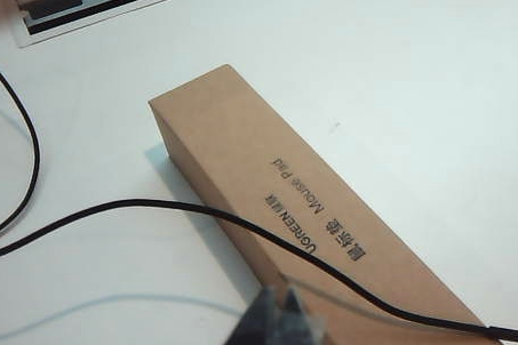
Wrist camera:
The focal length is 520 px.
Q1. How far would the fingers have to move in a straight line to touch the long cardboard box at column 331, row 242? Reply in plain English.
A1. The gap is 7.9 inches.

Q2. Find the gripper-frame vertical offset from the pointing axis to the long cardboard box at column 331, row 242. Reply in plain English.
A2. Go 5.2 inches down.

